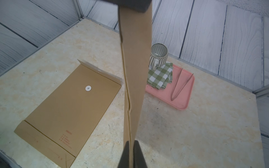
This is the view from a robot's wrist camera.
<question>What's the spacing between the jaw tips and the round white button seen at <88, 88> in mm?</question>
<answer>378</answer>
